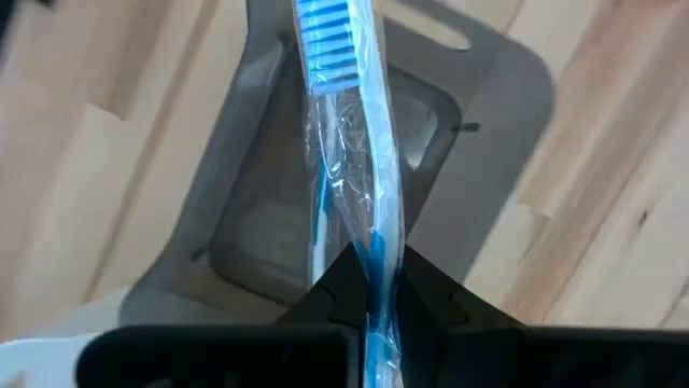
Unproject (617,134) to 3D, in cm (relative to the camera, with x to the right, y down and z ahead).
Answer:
(18.0, -4.0, 22.8)

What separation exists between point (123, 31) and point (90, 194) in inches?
4.18

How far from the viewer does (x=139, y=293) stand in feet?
0.785

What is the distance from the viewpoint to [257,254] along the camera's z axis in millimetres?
237

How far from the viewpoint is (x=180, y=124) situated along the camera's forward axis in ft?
0.732

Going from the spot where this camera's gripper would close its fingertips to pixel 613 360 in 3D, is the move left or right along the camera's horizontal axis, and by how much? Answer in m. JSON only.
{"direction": "right", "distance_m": 0.017}

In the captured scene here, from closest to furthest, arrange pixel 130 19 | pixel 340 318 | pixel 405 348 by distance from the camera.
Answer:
1. pixel 340 318
2. pixel 405 348
3. pixel 130 19

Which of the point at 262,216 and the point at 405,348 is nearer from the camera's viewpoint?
the point at 405,348

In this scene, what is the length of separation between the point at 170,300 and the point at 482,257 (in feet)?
0.714

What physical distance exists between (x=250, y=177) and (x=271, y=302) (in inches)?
3.45

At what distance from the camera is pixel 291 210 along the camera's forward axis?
23.3 cm

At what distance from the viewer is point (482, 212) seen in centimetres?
23.5

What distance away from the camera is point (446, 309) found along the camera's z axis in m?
0.064

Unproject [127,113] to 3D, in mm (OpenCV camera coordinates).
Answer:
(-139, -52, 221)

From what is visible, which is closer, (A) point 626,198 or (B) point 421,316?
(B) point 421,316

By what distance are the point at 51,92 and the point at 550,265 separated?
1.145ft

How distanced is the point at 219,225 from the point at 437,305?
19.6 cm

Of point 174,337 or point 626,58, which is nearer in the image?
point 174,337

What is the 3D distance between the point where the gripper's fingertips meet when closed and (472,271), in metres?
0.158

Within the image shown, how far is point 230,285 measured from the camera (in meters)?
0.239

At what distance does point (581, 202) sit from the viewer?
235mm

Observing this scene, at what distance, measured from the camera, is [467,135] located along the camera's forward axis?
227mm

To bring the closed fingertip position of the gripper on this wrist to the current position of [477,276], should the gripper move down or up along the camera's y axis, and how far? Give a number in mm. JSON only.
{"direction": "down", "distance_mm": 38}

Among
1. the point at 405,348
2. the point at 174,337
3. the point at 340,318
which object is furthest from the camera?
the point at 405,348

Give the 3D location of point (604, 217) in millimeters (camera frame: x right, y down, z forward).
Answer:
(178, 15, 237)

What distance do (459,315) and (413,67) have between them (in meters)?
0.189

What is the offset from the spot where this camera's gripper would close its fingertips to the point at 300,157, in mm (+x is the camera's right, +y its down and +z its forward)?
(-39, -43, 119)
